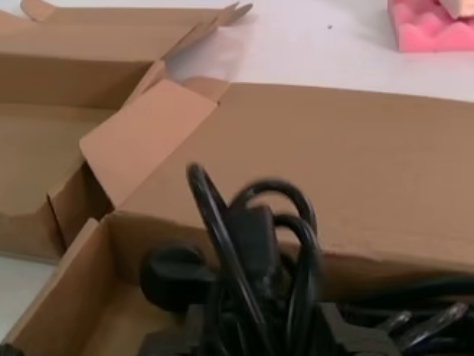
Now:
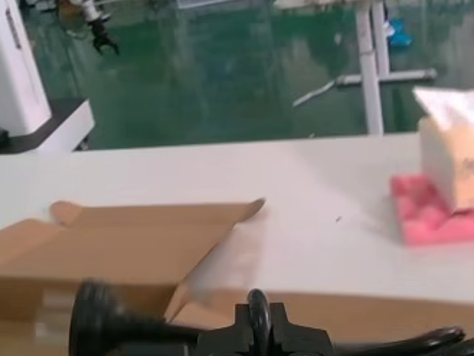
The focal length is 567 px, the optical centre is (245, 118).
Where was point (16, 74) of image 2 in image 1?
out of view
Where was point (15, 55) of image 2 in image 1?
out of view
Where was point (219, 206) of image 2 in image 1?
[204, 11]
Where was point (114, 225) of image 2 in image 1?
[90, 23]
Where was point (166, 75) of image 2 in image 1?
out of view
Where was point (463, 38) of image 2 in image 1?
out of view
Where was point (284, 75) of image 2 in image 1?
out of view
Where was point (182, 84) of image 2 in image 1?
out of view
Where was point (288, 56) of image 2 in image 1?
out of view
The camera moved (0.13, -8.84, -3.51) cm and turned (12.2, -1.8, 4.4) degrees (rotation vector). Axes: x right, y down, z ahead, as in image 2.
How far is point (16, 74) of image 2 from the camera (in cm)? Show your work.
Match in image 1: out of view, so can't triangulate
Depth ≈ 222.4 cm
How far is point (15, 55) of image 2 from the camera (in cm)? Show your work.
Match in image 1: out of view, so can't triangulate
Depth ≈ 222.9 cm
